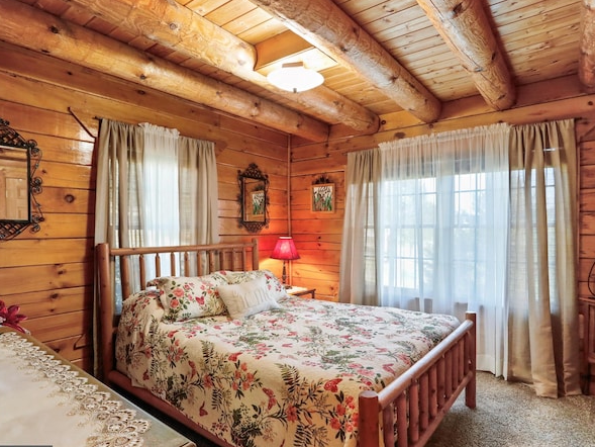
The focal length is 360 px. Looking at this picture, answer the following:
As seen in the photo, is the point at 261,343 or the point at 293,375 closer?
the point at 293,375

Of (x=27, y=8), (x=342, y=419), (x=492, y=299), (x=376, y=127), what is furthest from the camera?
(x=376, y=127)

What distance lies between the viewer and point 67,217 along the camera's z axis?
246 centimetres

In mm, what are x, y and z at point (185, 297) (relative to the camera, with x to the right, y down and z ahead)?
(-764, 508, 2431)

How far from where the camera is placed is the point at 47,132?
238 cm

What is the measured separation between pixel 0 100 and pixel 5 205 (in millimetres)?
642

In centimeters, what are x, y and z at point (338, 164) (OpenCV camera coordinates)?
(46, -66, 401)

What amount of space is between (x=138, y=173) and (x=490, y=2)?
251cm

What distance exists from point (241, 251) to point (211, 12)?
2097 mm

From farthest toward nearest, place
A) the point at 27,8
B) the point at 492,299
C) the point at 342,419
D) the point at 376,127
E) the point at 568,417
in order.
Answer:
the point at 376,127 > the point at 492,299 > the point at 568,417 > the point at 27,8 > the point at 342,419

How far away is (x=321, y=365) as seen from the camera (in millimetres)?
1628

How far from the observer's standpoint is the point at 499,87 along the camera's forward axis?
8.53 ft

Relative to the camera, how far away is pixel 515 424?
2274 millimetres

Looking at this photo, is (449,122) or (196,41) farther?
(449,122)

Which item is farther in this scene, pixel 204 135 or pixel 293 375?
pixel 204 135

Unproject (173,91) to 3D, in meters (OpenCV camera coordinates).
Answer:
(-0.92, -0.98, 2.68)

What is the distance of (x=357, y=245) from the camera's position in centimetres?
371

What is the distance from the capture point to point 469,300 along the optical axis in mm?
3133

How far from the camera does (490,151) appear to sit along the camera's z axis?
10.00ft

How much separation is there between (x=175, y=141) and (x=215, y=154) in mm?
466

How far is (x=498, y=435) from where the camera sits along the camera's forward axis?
215 cm

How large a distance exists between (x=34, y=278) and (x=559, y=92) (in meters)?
4.04

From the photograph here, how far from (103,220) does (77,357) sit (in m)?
0.98
